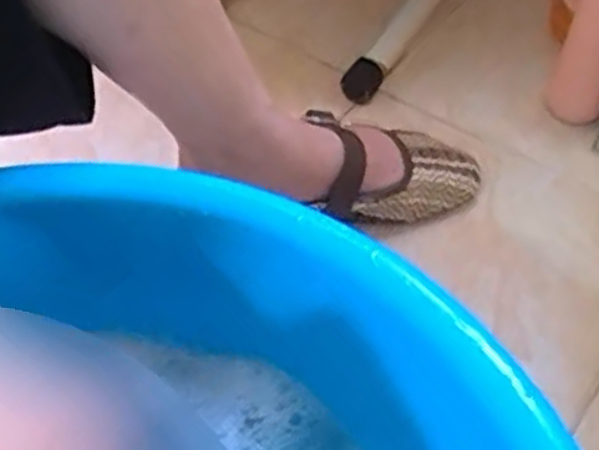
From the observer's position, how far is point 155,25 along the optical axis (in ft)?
1.489

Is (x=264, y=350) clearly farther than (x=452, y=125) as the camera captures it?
No

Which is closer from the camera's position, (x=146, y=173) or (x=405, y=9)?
(x=146, y=173)

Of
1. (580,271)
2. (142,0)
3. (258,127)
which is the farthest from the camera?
(580,271)

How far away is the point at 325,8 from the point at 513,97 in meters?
0.212

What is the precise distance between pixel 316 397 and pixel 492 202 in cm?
28.5

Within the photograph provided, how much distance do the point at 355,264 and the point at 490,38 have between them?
48.7 cm

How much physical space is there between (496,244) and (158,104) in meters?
0.290

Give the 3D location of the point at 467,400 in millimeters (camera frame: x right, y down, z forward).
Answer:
(77, 80, 365)

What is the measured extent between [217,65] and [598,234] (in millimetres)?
337

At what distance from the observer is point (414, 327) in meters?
0.386

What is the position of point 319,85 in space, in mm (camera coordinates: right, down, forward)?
(20, -131, 763)

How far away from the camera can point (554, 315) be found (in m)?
0.595

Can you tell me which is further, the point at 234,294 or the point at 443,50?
the point at 443,50

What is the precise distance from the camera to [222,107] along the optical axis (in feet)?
1.742

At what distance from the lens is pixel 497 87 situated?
755 millimetres

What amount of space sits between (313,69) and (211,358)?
366 mm

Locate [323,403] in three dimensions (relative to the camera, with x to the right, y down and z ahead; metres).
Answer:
(0.014, 0.102, 0.462)

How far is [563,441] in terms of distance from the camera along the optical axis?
1.122ft

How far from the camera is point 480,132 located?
2.373ft

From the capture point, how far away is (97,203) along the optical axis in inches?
17.64

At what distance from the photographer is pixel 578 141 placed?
27.86 inches

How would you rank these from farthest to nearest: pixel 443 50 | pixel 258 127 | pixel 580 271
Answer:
pixel 443 50 > pixel 580 271 > pixel 258 127
